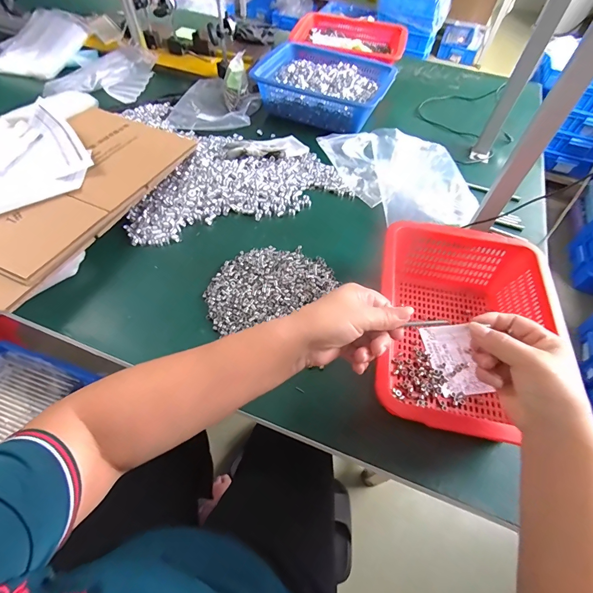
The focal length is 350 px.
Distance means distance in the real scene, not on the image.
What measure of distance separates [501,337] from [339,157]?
0.550 metres

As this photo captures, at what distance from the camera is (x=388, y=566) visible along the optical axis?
1066mm

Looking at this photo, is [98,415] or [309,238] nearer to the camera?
[98,415]

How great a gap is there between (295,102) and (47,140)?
52.2cm

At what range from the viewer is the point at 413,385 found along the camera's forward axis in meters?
0.478

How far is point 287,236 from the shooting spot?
663 mm

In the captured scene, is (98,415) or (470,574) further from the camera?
(470,574)

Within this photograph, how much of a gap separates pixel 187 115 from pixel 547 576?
3.166 feet

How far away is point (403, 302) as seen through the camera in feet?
1.862

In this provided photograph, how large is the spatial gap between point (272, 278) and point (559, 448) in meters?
0.417

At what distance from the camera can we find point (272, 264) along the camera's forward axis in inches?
23.45

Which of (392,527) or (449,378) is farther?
(392,527)

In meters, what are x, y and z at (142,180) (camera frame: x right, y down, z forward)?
(-0.289, -0.218, 0.653)

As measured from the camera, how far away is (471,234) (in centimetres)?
53.6

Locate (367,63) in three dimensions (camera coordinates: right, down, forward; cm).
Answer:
(18.1, -59.7, 89.2)

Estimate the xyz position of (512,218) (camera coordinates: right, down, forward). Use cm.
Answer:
(43.8, -15.8, 70.7)

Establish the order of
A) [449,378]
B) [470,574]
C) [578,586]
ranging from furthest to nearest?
[470,574] → [449,378] → [578,586]

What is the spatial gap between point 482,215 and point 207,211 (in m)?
0.491

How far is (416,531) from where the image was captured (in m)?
1.076

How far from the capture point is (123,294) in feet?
1.878

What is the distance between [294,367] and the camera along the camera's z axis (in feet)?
1.101

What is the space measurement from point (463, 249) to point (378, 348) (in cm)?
31.2

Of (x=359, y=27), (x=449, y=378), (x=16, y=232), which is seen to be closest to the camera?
(x=449, y=378)
